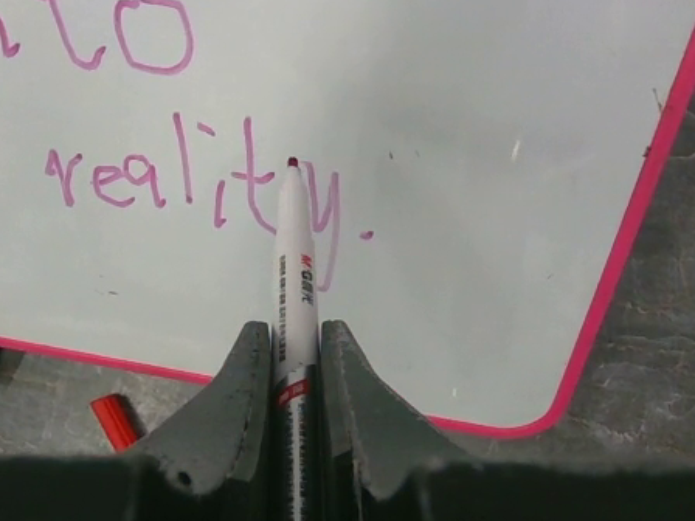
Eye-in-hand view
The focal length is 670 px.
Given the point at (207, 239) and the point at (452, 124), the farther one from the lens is the point at (207, 239).
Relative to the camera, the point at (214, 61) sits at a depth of nine inches.
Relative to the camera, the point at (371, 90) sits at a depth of nine inches.
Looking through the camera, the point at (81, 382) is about thirteen inches away.
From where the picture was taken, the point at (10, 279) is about eleven inches away.
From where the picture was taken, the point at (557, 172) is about nine inches away.
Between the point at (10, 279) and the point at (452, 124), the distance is eight inches.
